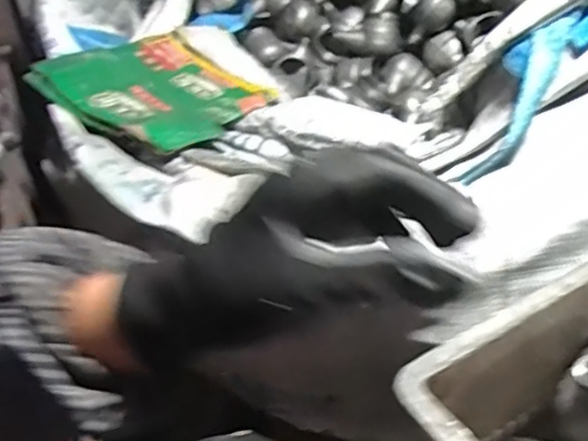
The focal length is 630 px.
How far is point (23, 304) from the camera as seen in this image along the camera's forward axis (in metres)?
0.269

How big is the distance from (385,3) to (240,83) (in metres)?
0.426

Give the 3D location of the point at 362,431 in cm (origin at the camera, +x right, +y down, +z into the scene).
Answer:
(8.0, 24.8, 74.4)

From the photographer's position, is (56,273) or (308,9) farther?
(308,9)

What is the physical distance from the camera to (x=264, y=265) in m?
0.245

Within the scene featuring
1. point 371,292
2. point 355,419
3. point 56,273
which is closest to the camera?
point 371,292

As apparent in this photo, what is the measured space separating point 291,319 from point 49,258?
12.1cm

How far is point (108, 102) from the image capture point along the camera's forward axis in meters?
0.903

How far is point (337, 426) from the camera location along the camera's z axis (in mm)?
753

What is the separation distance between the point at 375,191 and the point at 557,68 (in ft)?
1.686

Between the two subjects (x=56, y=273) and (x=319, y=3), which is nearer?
(x=56, y=273)

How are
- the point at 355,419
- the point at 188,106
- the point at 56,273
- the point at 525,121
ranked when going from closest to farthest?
the point at 56,273, the point at 525,121, the point at 355,419, the point at 188,106

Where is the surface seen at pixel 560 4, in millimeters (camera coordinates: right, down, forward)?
(290, -234, 683)

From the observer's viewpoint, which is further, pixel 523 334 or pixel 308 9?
pixel 308 9

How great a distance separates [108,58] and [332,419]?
62.3cm

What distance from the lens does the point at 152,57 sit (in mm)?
1006

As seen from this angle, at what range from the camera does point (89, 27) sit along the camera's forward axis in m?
1.101

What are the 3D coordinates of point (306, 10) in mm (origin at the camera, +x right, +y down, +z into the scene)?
(26, -425, 1281)

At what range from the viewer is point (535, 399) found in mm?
498

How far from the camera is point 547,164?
72.0cm

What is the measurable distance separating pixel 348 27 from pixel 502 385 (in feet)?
3.221

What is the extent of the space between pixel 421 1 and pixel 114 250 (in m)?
0.991

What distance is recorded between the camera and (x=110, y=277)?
29.5 centimetres
